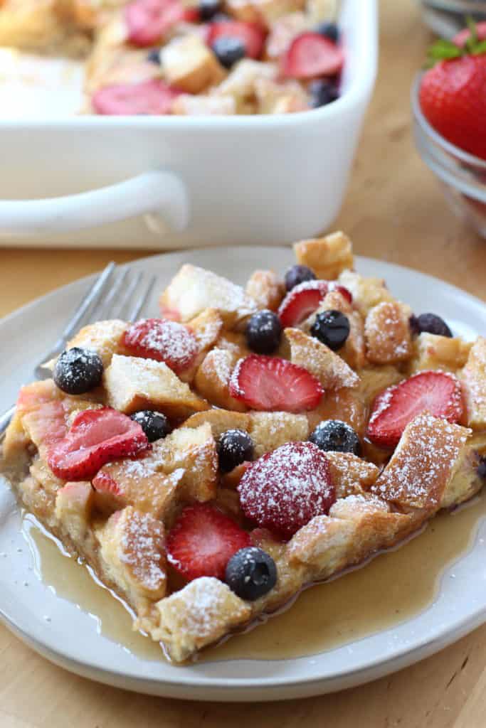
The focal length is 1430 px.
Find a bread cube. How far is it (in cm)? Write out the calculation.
Location: (149, 388)
Edges: (104, 373), (208, 407)
Size in pixels = √((208 − 104)² + (407 − 373)²) = 109 px
True size ≈ 3.1 cm
Depth = focal length × true size / size in pixels = 1430 × 3.1 / 109 = 40.7 cm
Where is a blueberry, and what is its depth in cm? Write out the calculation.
Location: (250, 573)
Edges: (245, 598), (256, 547)
Size in pixels = √((256 − 245)² + (598 − 547)²) = 52 px
True size ≈ 1.3 cm
Depth = focal length × true size / size in pixels = 1430 × 1.3 / 52 = 35.8 cm
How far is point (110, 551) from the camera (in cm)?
37.4
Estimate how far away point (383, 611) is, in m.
0.379
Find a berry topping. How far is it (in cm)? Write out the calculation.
Location: (287, 488)
Edges: (246, 516), (327, 460)
Size in pixels = √((327 − 246)² + (516 − 460)²) = 98 px
True size ≈ 2.7 cm
Depth = focal length × true size / size in pixels = 1430 × 2.7 / 98 = 39.4 cm
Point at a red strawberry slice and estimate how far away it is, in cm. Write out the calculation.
Location: (95, 443)
Edges: (49, 466), (137, 423)
Size in pixels = √((137 − 49)² + (466 − 423)²) = 98 px
True size ≈ 2.7 cm
Depth = focal length × true size / size in pixels = 1430 × 2.7 / 98 = 39.4 cm
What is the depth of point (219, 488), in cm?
39.8
